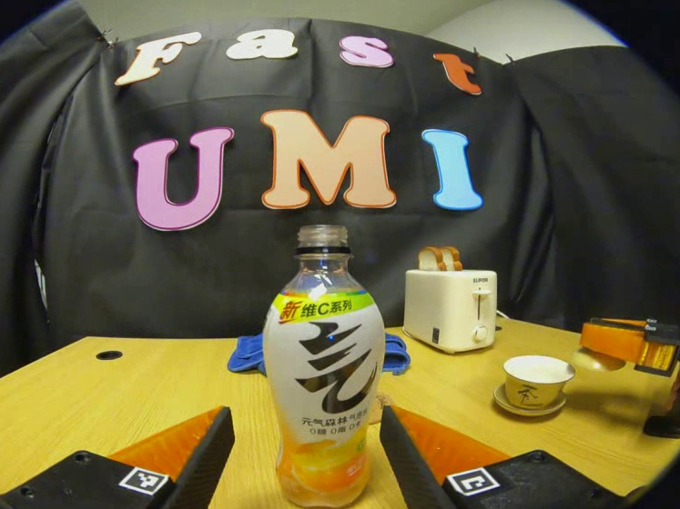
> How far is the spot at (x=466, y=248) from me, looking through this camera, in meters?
0.895
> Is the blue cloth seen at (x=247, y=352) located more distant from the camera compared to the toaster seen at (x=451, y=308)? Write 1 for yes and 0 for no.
0
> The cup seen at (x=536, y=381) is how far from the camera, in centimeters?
22.6
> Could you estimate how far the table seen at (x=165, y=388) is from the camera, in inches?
12.8
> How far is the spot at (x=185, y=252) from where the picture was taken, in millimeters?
728
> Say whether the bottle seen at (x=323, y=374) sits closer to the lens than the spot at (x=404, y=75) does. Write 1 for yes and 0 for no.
1
